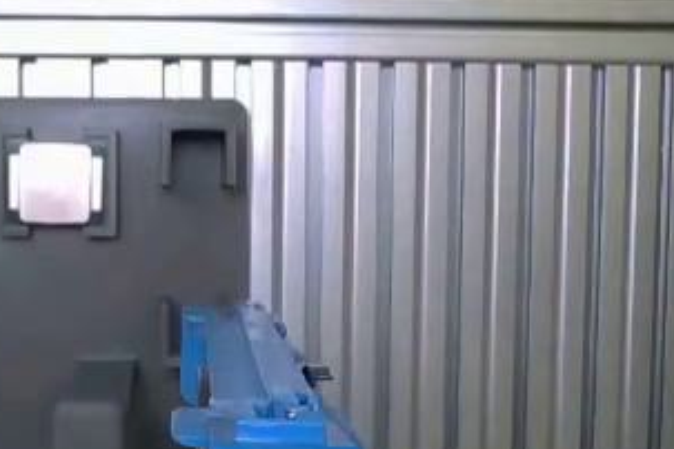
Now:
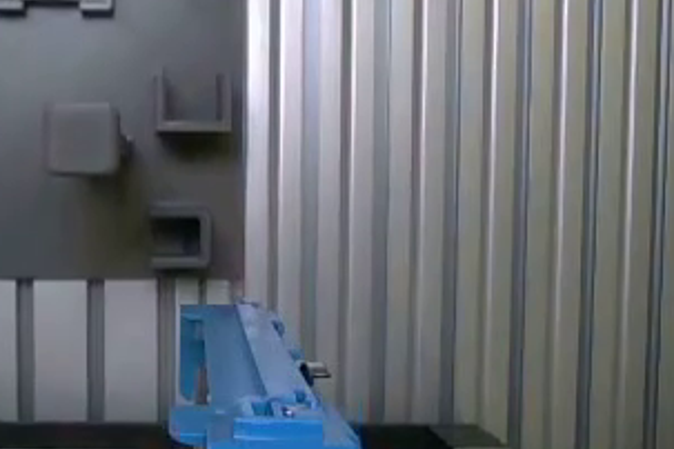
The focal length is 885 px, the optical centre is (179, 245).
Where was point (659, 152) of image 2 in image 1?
[656, 360]
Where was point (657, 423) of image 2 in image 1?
out of view
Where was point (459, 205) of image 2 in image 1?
[458, 416]
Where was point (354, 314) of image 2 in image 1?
out of view
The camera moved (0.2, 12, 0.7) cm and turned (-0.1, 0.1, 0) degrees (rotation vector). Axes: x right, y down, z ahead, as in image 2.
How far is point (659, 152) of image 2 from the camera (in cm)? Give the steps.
Match in image 1: (656, 360)
Lens distortion: small
Without the rotation = (656, 360) rotated by (0.1, -0.1, 0) degrees = (654, 358)
Shift in y = 358 − 152 = 206 px
Pixels from centre = 358 − 245 = 113 px
Depth = (focal length × move down − pixels from centre × move ahead) / shift = (885 × 12 − 113 × 0.7) / 206 = (10620 − 79.1) / 206 = 10540.9 / 206 = 51.2 cm
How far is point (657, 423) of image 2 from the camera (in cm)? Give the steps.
Match in image 1: out of view, so can't triangulate
Estimated depth ≈ 50.6 cm
